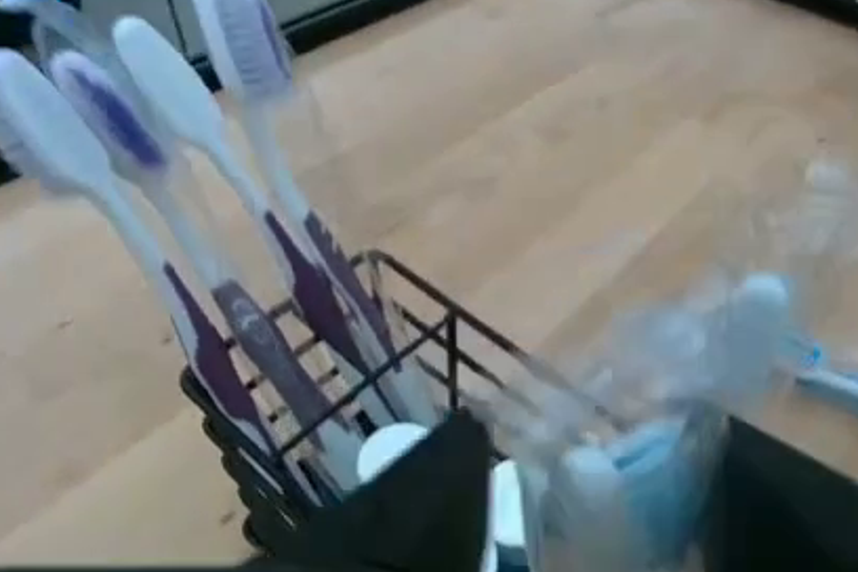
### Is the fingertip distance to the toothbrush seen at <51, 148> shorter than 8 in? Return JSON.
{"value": true}

